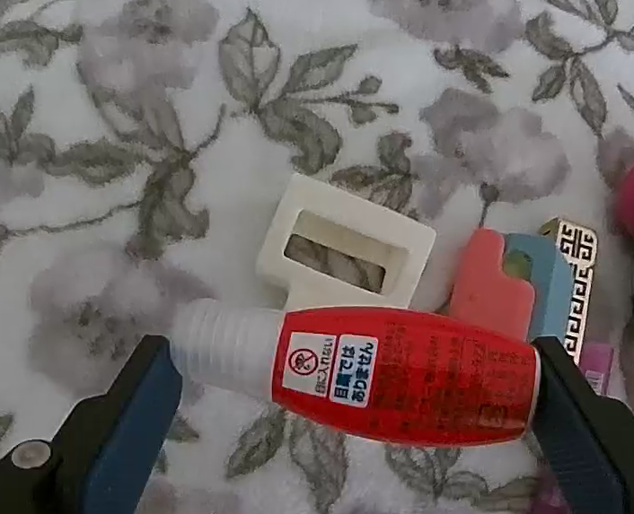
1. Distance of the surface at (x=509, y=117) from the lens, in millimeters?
221 mm
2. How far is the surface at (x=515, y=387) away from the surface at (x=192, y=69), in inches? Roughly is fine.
7 in
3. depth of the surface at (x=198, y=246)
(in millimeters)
192 mm
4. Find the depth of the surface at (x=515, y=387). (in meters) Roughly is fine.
0.10 m
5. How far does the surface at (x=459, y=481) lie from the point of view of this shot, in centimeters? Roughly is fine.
19 cm
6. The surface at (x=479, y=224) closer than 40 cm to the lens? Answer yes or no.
yes
